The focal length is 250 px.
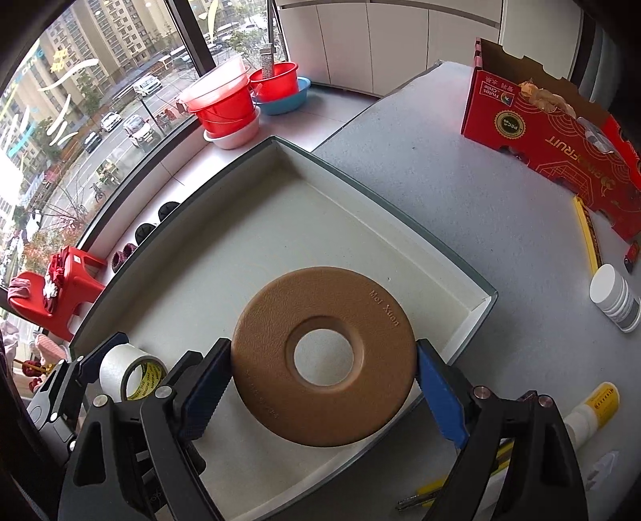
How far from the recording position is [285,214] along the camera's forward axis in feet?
0.617

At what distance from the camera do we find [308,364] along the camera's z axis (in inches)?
5.64

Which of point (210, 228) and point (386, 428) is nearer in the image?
point (386, 428)

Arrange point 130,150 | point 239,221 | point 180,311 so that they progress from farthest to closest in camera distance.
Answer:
point 130,150
point 239,221
point 180,311

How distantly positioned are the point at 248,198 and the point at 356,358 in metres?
0.162

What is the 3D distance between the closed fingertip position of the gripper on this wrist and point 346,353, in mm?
22

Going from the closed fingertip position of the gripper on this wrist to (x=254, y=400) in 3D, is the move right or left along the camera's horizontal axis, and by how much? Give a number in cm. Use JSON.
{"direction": "left", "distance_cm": 3.1}

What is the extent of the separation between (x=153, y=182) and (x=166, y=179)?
8.6 cm

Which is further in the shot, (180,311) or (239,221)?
(239,221)

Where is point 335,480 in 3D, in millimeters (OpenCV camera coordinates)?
(8, 129, 114)

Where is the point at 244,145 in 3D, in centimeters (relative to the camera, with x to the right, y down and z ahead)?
(-40.2, -66.0, 110.4)

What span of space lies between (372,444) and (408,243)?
11.8 cm

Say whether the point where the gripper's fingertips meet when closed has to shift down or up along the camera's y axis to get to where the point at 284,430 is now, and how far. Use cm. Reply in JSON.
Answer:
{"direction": "down", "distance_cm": 2.9}

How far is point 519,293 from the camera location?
141mm

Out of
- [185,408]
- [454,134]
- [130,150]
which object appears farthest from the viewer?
[130,150]

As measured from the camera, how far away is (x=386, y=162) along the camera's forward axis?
204 millimetres

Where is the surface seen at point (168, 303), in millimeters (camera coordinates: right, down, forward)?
(-125, 24, 172)

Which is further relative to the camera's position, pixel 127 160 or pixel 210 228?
pixel 127 160

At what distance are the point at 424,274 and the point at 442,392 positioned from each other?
0.094 metres

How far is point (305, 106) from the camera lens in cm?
118.2

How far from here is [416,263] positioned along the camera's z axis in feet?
0.519

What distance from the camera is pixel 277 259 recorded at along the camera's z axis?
0.173 m

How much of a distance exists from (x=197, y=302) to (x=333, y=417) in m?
0.132

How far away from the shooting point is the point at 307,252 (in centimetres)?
17.2

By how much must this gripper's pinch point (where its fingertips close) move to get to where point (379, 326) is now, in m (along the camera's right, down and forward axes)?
(0.023, -0.013, -0.024)

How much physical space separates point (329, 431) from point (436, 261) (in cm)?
11.1

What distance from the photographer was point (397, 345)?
101mm
